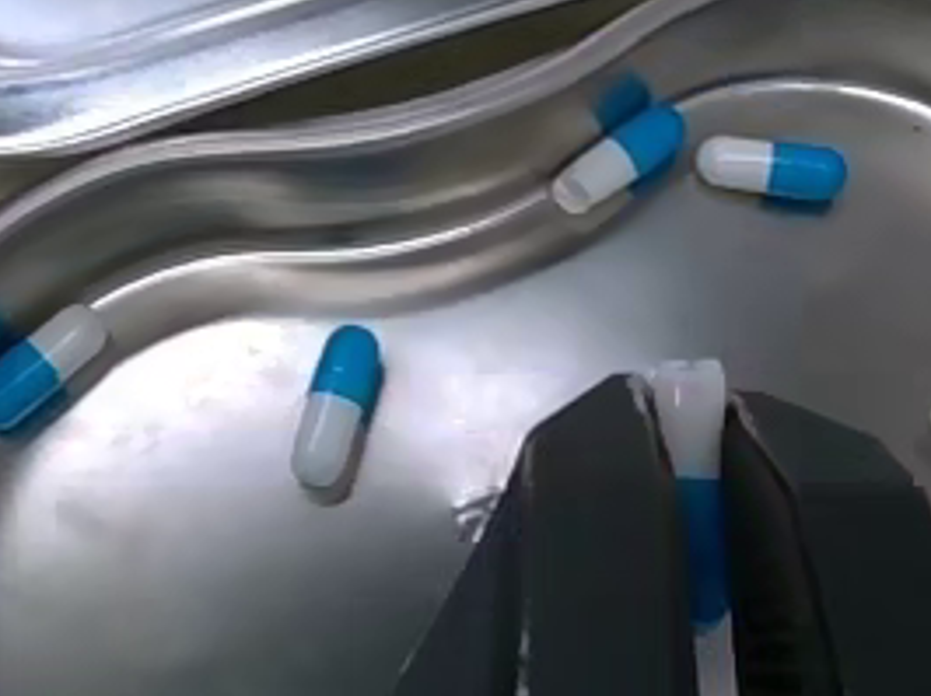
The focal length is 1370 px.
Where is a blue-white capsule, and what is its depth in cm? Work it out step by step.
Location: (736, 162)
Endpoints: (697, 163), (843, 177)
Size in the image = √((843 - 697)² + (177 - 163)²) = 147 px
Real size ≈ 2.1 cm
Distance = focal length · real size / size in the image = 1370 · 2.1 / 147 = 19.6 cm
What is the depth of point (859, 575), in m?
0.07
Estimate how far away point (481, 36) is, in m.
0.18
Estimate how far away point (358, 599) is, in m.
0.17
